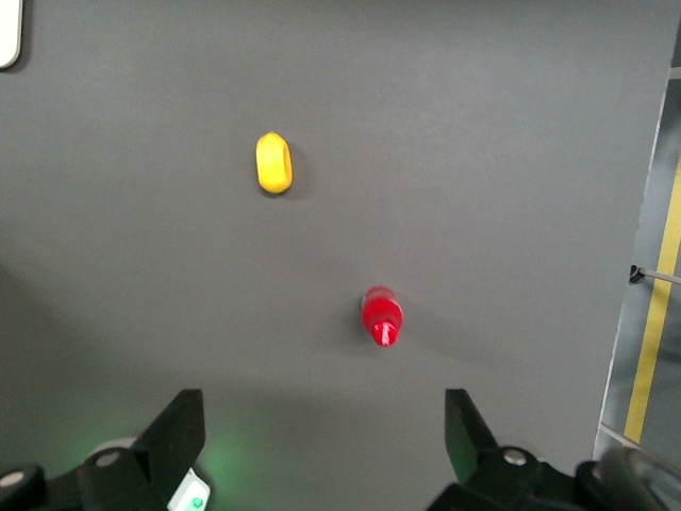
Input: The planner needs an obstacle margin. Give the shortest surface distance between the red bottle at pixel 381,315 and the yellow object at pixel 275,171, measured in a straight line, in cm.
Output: about 18 cm
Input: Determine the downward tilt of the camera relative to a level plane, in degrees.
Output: about 86 deg
